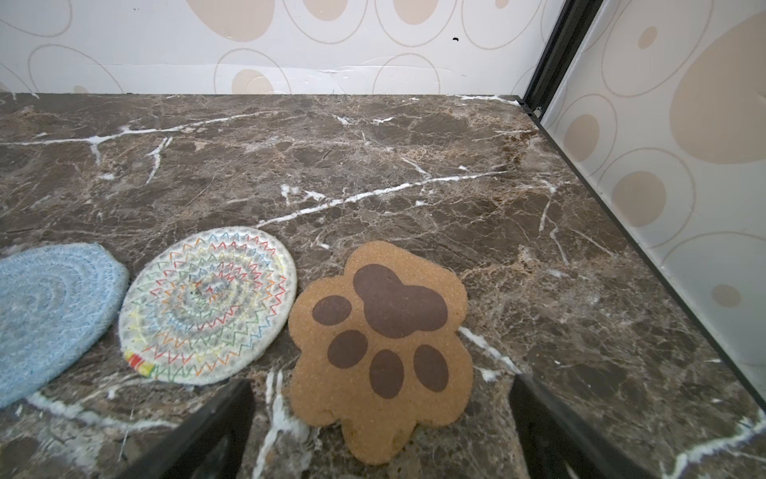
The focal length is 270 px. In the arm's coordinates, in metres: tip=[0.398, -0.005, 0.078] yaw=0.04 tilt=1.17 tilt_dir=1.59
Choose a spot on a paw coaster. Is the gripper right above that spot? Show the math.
Paw coaster: pixel (385, 331)
Where the gripper would land: (374, 421)
Gap right in the image: about 0.006 m
Gap up in the image: about 0.046 m
Image right, in the arm's axes = (cos(yaw), sin(yaw)) = (cos(0.04), sin(0.04)) = (0.999, 0.040)
Image up, in the arm's axes = (-sin(yaw), cos(yaw)) = (-0.040, 0.999)
Move = gap right * image right + gap up * image up = 0.006 * (0.999, 0.040) + 0.046 * (-0.040, 0.999) = (0.004, 0.046) m
Goal = tip + move = (0.398, -0.005) + (0.004, 0.046) = (0.402, 0.041) m
Length of the move = sqrt(0.004^2 + 0.046^2) = 0.046 m
Lined up (within 0.02 m)? 0.046 >= 0.02, so no
